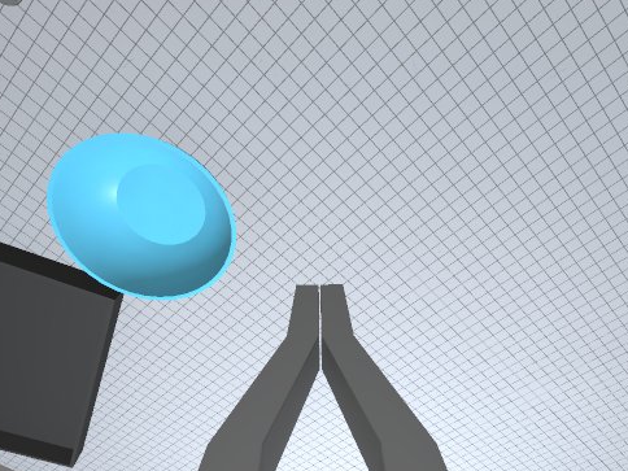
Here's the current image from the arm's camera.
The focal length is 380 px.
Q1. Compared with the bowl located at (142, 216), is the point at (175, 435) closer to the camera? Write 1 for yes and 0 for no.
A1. 0

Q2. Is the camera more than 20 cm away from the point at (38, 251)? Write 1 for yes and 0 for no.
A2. 1

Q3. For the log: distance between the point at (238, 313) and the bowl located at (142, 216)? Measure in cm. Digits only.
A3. 10.4

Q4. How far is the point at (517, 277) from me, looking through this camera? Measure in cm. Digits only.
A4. 28.3

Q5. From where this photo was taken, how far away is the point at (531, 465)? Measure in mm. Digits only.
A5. 393

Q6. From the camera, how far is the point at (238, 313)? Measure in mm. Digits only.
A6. 304

